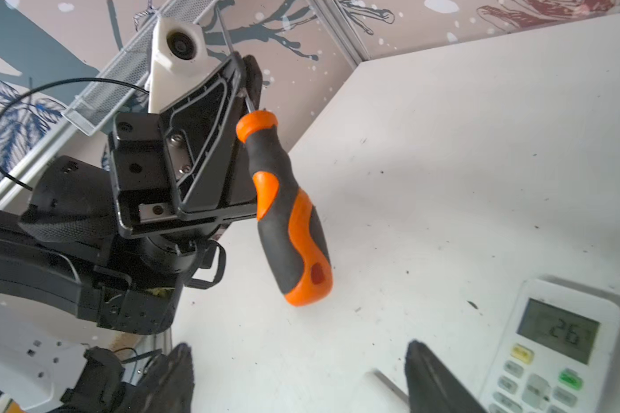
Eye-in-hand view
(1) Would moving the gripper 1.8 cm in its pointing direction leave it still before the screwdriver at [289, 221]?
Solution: Yes.
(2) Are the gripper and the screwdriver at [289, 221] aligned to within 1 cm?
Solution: No.
